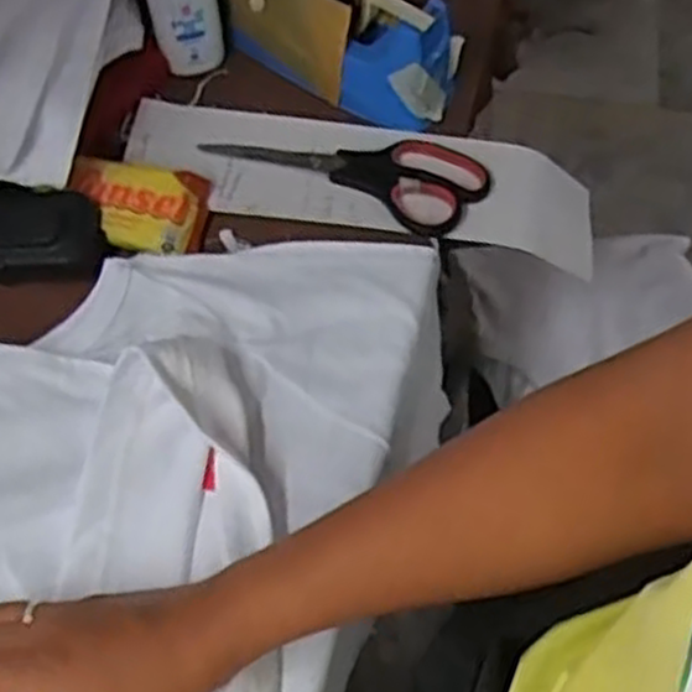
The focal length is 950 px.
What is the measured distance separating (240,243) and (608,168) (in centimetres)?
117.8

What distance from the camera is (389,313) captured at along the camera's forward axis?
56.3 cm

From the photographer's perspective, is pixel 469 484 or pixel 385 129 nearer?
pixel 469 484

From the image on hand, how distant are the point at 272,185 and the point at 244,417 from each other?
17.4 cm

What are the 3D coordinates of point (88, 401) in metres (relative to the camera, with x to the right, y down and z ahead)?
(-0.142, 0.031, 0.524)

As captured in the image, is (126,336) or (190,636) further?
(126,336)

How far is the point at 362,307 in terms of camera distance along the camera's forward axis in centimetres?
56.3

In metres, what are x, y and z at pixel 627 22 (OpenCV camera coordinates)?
(0.518, -0.595, 1.763)

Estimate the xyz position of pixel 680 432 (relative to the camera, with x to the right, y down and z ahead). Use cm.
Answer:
(11.8, 3.1, 33.5)

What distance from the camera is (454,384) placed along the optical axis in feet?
3.187

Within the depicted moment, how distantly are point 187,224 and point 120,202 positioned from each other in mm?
43

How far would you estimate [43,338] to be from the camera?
0.545 meters

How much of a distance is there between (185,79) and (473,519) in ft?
1.335

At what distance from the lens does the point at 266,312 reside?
56.0 cm

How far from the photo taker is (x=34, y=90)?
1.797 ft

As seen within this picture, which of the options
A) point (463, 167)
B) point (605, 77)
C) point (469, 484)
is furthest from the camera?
point (605, 77)

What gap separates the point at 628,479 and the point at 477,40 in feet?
1.446

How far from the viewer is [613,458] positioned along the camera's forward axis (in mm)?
354

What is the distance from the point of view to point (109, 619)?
429 mm

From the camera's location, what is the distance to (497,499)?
0.380 meters

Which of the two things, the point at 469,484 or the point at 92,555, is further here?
the point at 92,555

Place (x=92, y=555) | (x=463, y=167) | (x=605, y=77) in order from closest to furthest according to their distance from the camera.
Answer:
(x=92, y=555), (x=463, y=167), (x=605, y=77)

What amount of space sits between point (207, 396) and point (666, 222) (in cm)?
126.3
